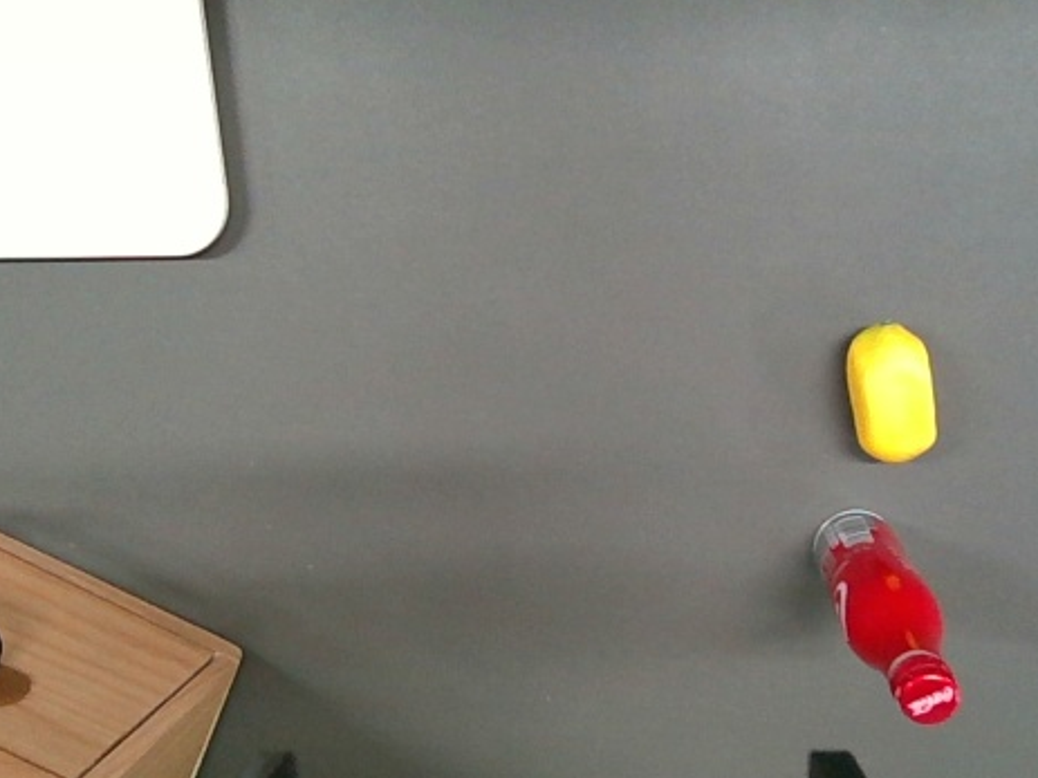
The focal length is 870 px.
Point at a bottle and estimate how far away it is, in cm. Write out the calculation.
Location: (888, 610)
Opposite edges: (846, 640), (934, 595)
Size in pixels = √((934 - 846)² + (640 - 595)²) = 99 px
True size ≈ 5.2 cm
Depth = focal length · true size / size in pixels = 870 · 5.2 / 99 = 45.7 cm
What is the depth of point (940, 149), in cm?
48.8
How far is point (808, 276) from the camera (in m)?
0.51
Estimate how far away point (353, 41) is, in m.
0.49
